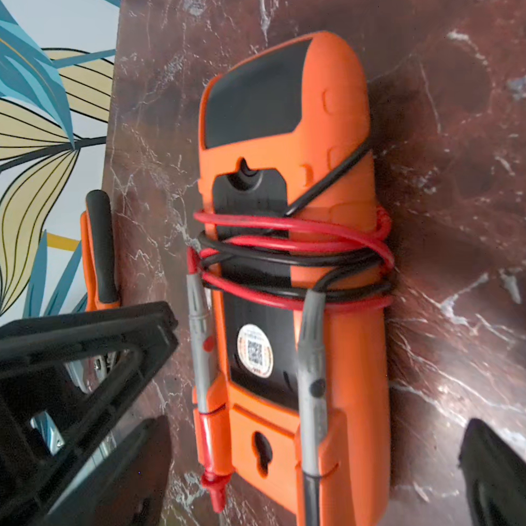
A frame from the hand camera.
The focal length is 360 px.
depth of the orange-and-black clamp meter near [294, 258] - 12.0 centimetres
